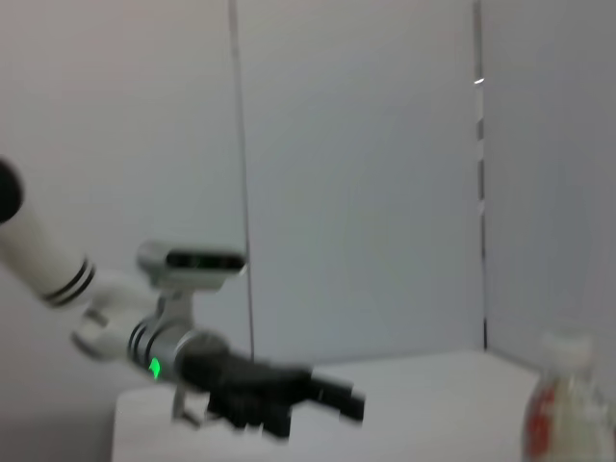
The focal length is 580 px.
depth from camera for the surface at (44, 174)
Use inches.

31 inches.

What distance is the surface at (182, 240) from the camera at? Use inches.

33 inches.

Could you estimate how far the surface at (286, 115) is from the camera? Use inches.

34 inches.

